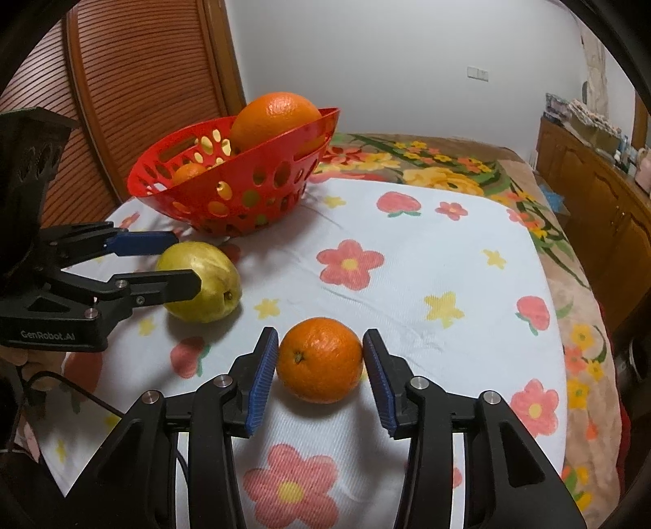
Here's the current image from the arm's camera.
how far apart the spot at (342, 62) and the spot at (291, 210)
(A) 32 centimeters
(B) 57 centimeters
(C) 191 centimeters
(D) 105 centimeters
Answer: C
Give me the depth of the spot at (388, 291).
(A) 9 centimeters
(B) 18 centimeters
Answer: B
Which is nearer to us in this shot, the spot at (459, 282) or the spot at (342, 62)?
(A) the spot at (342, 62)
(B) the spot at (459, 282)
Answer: B
